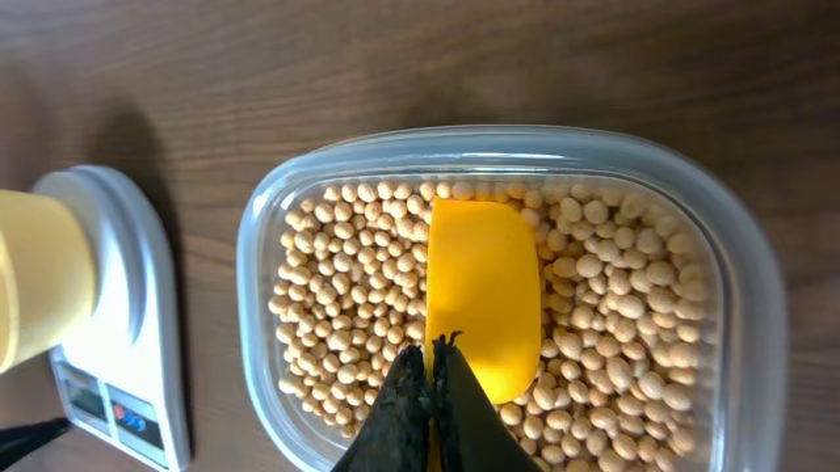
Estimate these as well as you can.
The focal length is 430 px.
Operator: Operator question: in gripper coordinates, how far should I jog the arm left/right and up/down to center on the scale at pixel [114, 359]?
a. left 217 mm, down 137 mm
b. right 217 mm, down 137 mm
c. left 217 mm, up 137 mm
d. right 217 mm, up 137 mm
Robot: a. left 217 mm, down 137 mm
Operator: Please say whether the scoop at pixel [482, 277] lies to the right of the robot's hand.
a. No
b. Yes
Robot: b. Yes
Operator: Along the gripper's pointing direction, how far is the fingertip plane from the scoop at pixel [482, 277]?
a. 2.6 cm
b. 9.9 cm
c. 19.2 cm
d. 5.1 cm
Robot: a. 2.6 cm
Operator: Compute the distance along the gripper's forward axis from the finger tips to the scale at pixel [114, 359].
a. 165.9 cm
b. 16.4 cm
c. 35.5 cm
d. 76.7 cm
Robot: b. 16.4 cm
